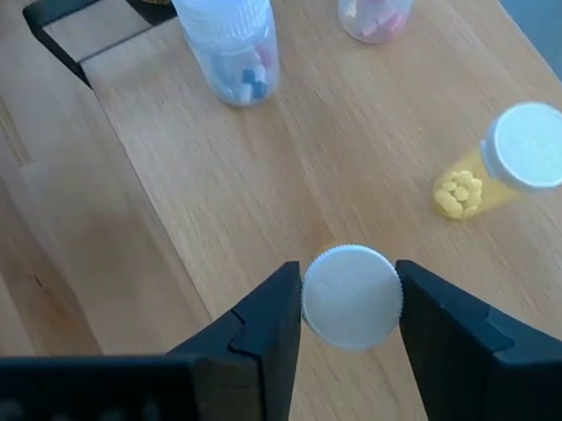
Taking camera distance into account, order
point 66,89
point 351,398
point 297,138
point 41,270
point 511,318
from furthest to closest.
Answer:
point 66,89, point 41,270, point 297,138, point 351,398, point 511,318

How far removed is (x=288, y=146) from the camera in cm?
17.0

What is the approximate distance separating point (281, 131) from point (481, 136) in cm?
9.1

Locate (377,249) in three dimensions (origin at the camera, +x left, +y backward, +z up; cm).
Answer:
(-4.1, -15.8, -1.7)

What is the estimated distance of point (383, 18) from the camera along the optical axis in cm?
16.5

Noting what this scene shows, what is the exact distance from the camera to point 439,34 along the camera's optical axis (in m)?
0.175

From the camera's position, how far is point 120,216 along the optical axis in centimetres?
31.8

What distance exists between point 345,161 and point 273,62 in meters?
0.052

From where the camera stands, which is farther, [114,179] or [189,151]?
[114,179]

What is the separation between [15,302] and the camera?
309mm

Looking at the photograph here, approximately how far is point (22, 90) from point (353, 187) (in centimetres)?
32.3

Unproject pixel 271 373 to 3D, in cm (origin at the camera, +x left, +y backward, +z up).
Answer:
(0.2, -6.5, -2.8)

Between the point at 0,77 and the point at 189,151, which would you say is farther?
the point at 0,77

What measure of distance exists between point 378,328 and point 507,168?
5.7 centimetres

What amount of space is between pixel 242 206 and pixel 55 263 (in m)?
0.221

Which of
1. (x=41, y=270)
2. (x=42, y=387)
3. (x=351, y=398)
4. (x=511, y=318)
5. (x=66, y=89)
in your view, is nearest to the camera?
(x=42, y=387)

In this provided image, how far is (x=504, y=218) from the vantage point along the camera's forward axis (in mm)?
156

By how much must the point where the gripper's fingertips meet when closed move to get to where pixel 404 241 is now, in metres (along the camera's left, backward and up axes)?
(-0.031, -0.050, 0.005)

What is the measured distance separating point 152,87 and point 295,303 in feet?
0.447

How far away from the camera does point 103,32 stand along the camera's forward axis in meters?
0.350

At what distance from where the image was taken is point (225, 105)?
176mm

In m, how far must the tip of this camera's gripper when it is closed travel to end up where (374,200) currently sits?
0.062

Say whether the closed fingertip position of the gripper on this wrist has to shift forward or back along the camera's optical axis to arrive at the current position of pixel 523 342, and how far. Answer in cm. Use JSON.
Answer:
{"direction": "back", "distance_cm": 4.9}

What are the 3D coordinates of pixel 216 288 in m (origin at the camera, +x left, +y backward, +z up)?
(0.026, -0.160, -0.032)

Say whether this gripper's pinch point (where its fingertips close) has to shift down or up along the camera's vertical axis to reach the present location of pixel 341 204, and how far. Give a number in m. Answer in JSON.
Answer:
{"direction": "up", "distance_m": 0.021}

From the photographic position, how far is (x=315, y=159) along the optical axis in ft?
0.551

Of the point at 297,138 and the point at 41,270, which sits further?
the point at 41,270
